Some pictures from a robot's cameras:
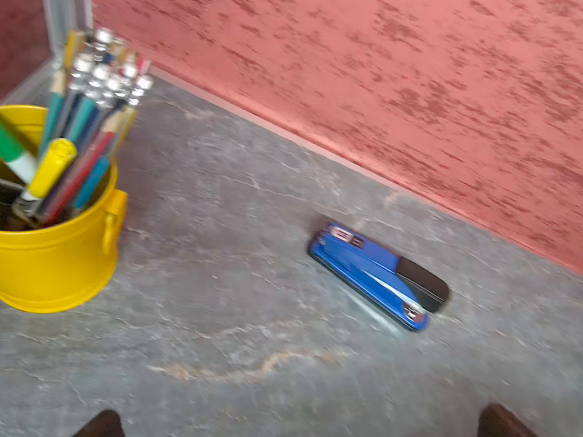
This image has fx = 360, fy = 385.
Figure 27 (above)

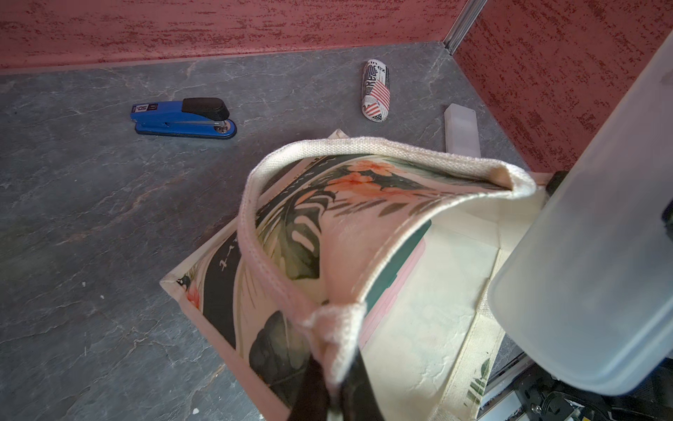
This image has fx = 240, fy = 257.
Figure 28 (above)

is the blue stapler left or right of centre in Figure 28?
left

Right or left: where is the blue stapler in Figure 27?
right

